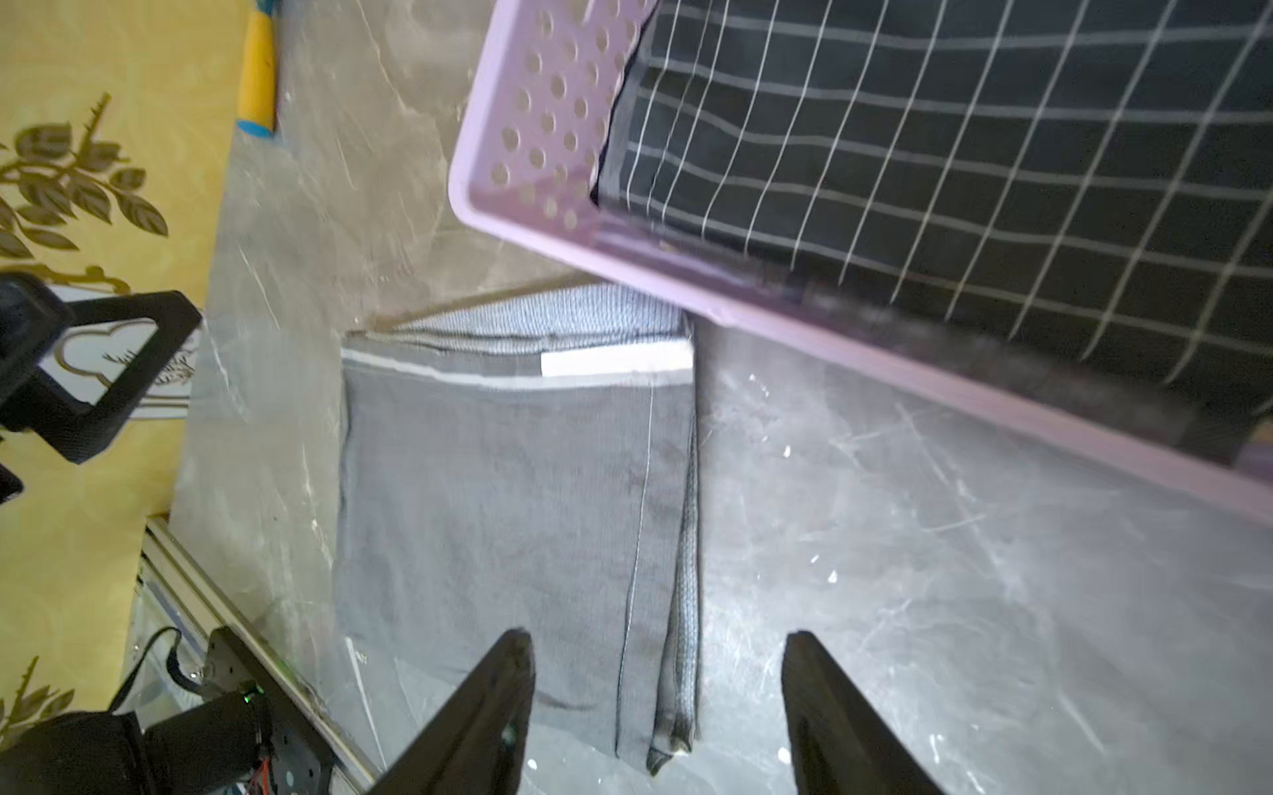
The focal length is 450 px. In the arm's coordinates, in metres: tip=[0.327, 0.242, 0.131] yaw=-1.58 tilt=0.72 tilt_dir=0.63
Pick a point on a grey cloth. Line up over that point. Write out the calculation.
Grey cloth: at (519, 481)
Going straight down, the gripper lands at: (776, 541)
Gap right in the image ≈ -0.137 m
Gap up in the image ≈ 0.021 m
Image right, in the arm's axes = (cos(yaw), sin(yaw)) = (cos(-1.58), sin(-1.58)) = (-0.009, -1.000)
Image up, in the arm's axes = (-sin(yaw), cos(yaw)) = (1.000, -0.009)
Move = gap right × image right + gap up × image up = -0.137 × (-0.009, -1.000) + 0.021 × (1.000, -0.009) = (0.022, 0.137) m
Goal = tip + move = (0.327, 0.242) + (0.022, 0.137) = (0.349, 0.379) m
Distance to move = √(0.022² + 0.137²) = 0.139 m
Lined up before moving (within 0.02 m)? 0.139 ≥ 0.02, so no
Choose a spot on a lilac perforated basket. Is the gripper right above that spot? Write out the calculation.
Lilac perforated basket: at (559, 48)
Going straight down, the gripper lands at: (776, 541)
Gap right in the image ≈ -0.076 m
Gap up in the image ≈ 0.205 m
Image right, in the arm's axes = (cos(yaw), sin(yaw)) = (cos(-1.58), sin(-1.58)) = (-0.009, -1.000)
Image up, in the arm's axes = (-sin(yaw), cos(yaw)) = (1.000, -0.009)
Move = gap right × image right + gap up × image up = -0.076 × (-0.009, -1.000) + 0.205 × (1.000, -0.009) = (0.206, 0.074) m
Goal = tip + move = (0.327, 0.242) + (0.206, 0.074) = (0.533, 0.316) m
Distance to move = √(0.206² + 0.074²) = 0.219 m
Lined up (within 0.02 m)? 0.219 ≥ 0.02, so no
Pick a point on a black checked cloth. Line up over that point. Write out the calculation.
Black checked cloth: at (1005, 167)
Going straight down, the gripper lands at: (776, 541)
Gap right in the image ≈ 0.082 m
Gap up in the image ≈ 0.123 m
Image right, in the arm's axes = (cos(yaw), sin(yaw)) = (cos(-1.58), sin(-1.58)) = (-0.009, -1.000)
Image up, in the arm's axes = (-sin(yaw), cos(yaw)) = (1.000, -0.009)
Move = gap right × image right + gap up × image up = 0.082 × (-0.009, -1.000) + 0.123 × (1.000, -0.009) = (0.122, -0.083) m
Goal = tip + move = (0.327, 0.242) + (0.122, -0.083) = (0.449, 0.159) m
Distance to move = √(0.122² + (-0.083)²) = 0.148 m
Lined up before moving (within 0.02 m)? 0.148 ≥ 0.02, so no
